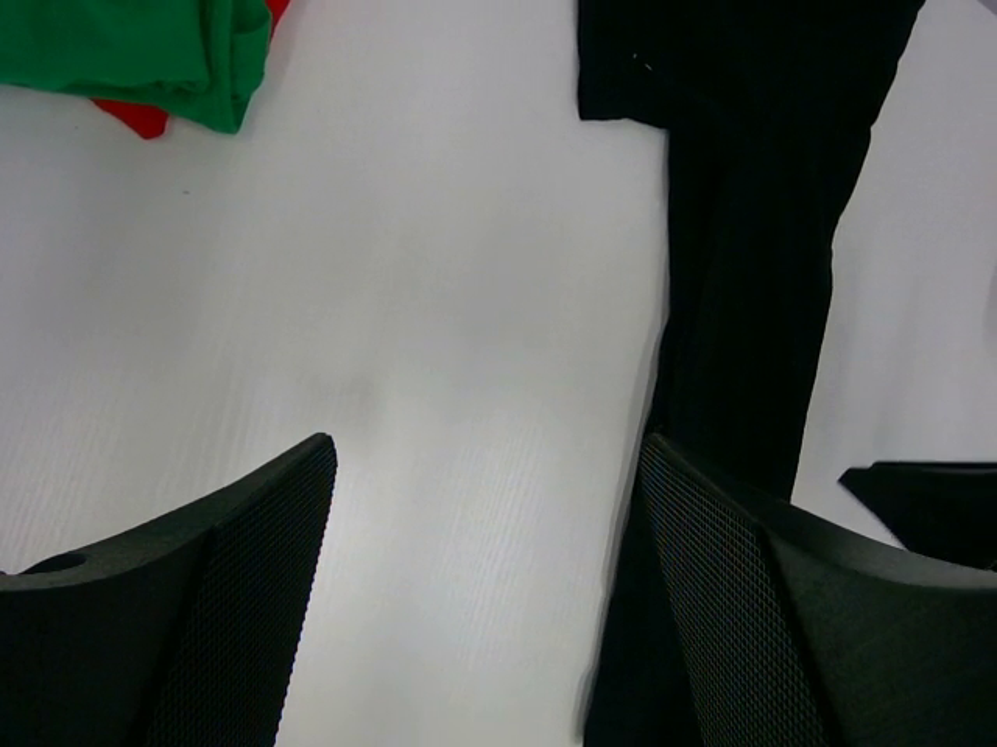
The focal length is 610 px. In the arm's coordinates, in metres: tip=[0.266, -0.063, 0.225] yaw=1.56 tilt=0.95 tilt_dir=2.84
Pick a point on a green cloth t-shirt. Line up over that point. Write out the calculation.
Green cloth t-shirt: pixel (189, 58)
Spot straight below the gripper: (350, 413)
Error right in the image: about -0.079 m
Error up in the image: about 0.161 m
Image right, in the arm's axes = (cos(yaw), sin(yaw)) = (cos(1.56), sin(1.56)) = (0.011, 1.000)
Image up, in the arm's axes = (-sin(yaw), cos(yaw)) = (-1.000, 0.011)
Move = error right * image right + error up * image up = -0.079 * (0.011, 1.000) + 0.161 * (-1.000, 0.011) = (-0.162, -0.077) m
Target = tip + move = (0.266, -0.063) + (-0.162, -0.077) = (0.104, -0.140) m
Length of the move = sqrt((-0.162)^2 + (-0.077)^2) = 0.179 m
Already lined up (within 0.02 m)? 0.179 >= 0.02, so no
